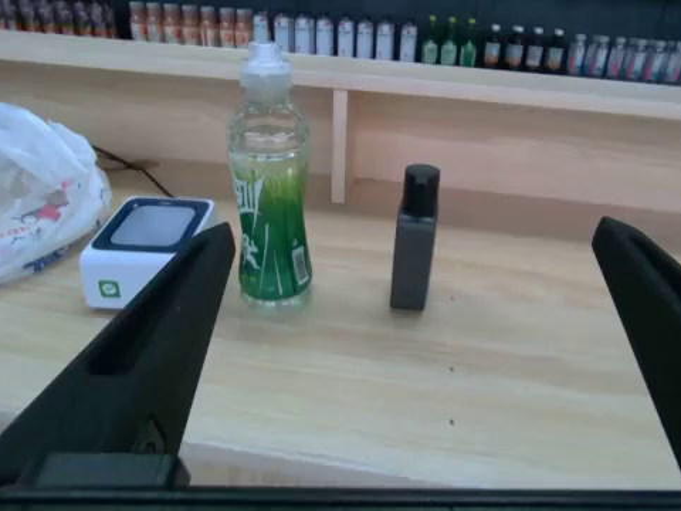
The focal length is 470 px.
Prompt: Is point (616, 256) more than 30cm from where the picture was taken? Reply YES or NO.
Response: NO.

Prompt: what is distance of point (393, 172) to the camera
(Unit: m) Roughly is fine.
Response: Approx. 0.73m.

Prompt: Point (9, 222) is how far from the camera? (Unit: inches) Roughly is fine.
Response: Approx. 24in.

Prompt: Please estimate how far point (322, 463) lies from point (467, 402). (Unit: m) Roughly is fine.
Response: Approx. 0.12m.

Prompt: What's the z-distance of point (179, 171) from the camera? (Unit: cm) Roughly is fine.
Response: Approx. 76cm.

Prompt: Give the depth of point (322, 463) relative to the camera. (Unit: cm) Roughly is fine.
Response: Approx. 32cm.

